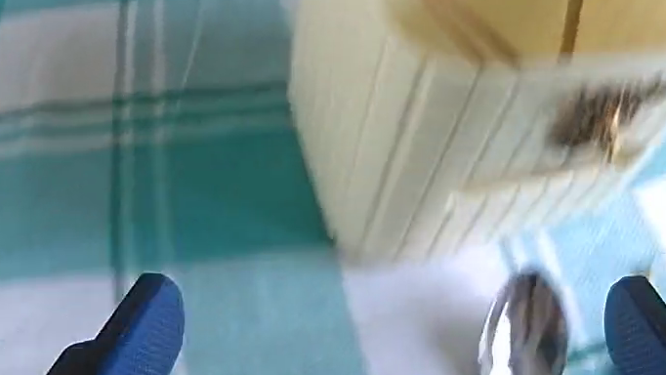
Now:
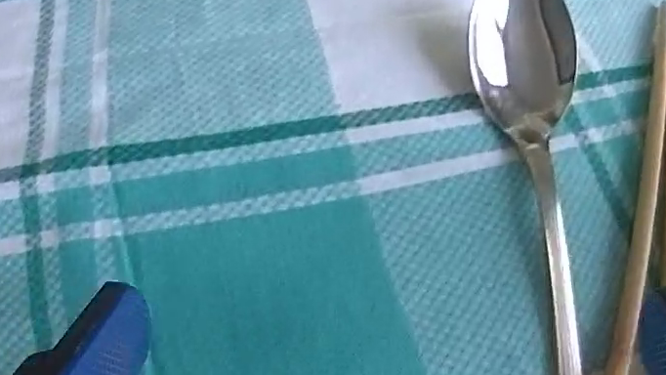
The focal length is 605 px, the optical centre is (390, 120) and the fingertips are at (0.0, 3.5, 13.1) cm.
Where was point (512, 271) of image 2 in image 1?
out of view
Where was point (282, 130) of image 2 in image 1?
out of view
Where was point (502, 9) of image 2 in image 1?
[512, 316]
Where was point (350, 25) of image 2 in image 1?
[383, 320]
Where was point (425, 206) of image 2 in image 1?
out of view
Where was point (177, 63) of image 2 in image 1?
[244, 357]
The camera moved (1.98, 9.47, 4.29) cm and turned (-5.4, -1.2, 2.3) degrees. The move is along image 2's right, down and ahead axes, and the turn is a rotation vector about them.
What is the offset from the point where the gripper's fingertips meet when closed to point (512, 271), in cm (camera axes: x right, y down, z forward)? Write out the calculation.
In image 1: out of view, so can't triangulate
Estimated depth ≈ 16.9 cm
Right of the camera ≈ 3.5 cm
Down from the camera ≈ 4.4 cm
Offset = (right, down, depth) − fingertips = (3.5, 4.4, 16.9) − (0.0, 3.5, 13.1) = (3.5, 0.9, 3.8) cm
Between the fingers? no
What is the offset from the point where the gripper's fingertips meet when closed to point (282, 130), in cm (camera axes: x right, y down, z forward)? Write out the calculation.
In image 1: out of view, so can't triangulate
Estimated depth ≈ 18.3 cm
Right of the camera = (x − centre x) × depth / focal length = (282 − 390) × 18.3 / 605 = -3.3 cm
Down from the camera = (y − centre y) × depth / focal length = (130 − 120) × 18.3 / 605 = 0.3 cm
Offset = (right, down, depth) − fingertips = (-3.3, 0.3, 18.3) − (0.0, 3.5, 13.1) = (-3.3, -3.2, 5.2) cm
Between the fingers? no
